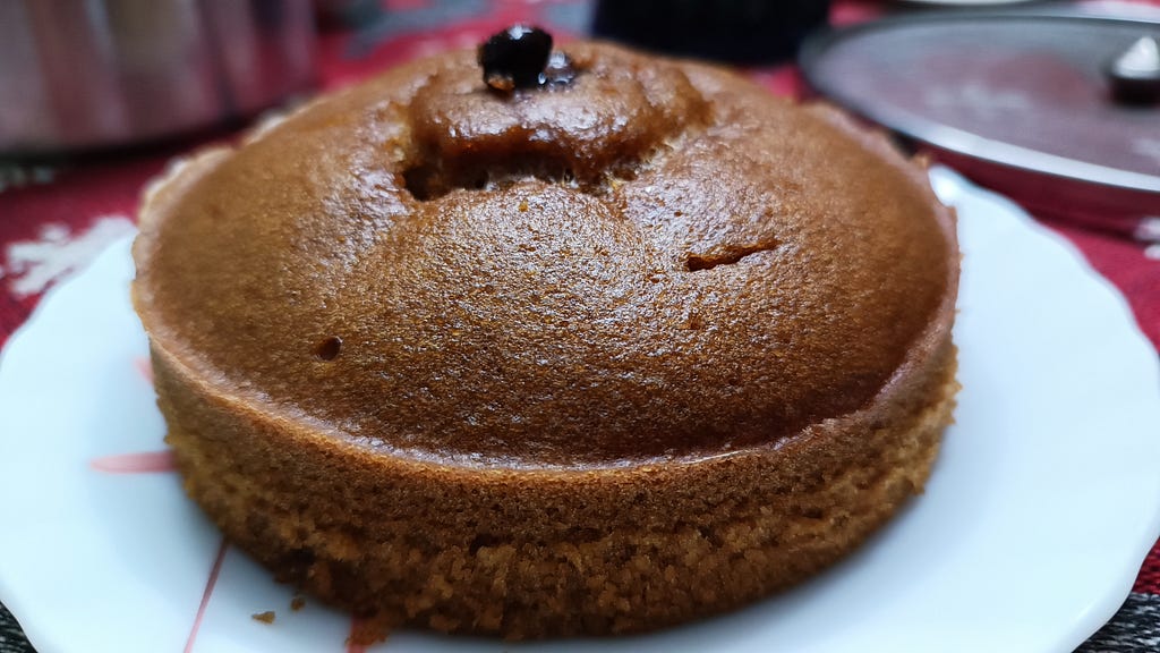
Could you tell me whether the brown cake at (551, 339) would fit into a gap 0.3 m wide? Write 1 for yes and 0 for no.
1

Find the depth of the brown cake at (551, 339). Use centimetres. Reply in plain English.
The depth of the brown cake at (551, 339) is 27.7 cm.

